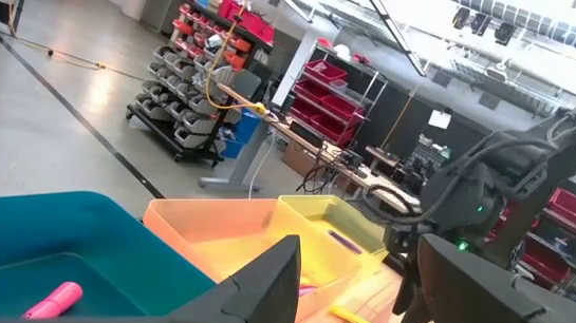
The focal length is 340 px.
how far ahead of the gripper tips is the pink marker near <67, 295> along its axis 12.5 centimetres
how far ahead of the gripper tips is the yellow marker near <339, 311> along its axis 30.3 centimetres
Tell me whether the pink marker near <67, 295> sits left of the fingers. Yep
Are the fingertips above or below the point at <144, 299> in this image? Above
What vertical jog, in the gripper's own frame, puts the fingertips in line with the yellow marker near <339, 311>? 26.9 centimetres down
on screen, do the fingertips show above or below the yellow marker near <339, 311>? Above
